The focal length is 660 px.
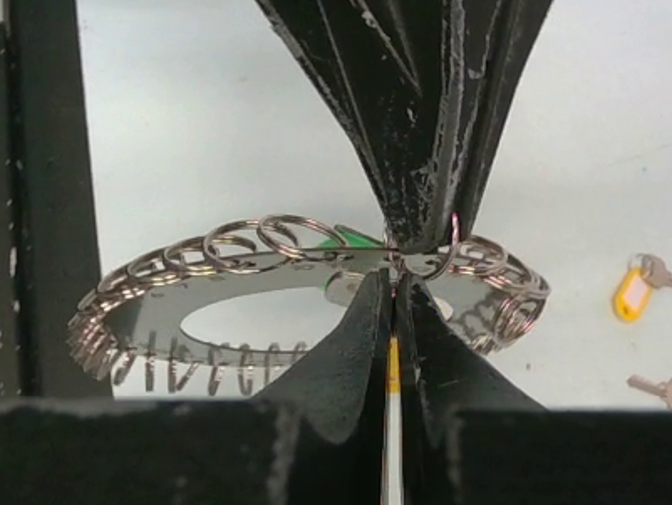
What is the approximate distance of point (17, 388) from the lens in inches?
13.91

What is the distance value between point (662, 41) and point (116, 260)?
48.0cm

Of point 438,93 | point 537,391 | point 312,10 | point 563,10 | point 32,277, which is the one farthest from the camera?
point 563,10

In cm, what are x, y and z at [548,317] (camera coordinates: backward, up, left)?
(-43.7, -4.4, -14.5)

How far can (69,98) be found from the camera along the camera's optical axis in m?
0.411

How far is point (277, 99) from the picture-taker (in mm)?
437

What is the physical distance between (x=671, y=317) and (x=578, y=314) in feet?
0.257

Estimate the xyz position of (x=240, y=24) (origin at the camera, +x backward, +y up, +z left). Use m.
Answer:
(-0.446, 0.156, 0.065)

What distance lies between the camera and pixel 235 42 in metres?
0.442

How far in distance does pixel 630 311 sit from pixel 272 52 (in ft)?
1.007

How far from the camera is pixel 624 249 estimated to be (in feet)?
1.536

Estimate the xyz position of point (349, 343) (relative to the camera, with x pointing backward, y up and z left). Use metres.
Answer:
(-0.102, -0.014, -0.002)

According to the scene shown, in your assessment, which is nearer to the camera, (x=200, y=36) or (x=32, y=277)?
(x=32, y=277)

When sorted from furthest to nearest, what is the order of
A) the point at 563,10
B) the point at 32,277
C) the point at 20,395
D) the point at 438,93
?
the point at 563,10, the point at 32,277, the point at 20,395, the point at 438,93

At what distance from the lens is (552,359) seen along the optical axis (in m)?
0.428

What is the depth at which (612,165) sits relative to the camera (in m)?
0.488

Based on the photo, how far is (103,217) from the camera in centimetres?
39.0

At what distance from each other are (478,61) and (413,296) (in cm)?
4.6

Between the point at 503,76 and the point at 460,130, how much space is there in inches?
0.55

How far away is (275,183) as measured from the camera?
0.419 metres

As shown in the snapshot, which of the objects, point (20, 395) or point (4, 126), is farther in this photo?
point (4, 126)

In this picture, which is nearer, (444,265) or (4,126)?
(444,265)

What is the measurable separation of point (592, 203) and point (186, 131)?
0.293 metres
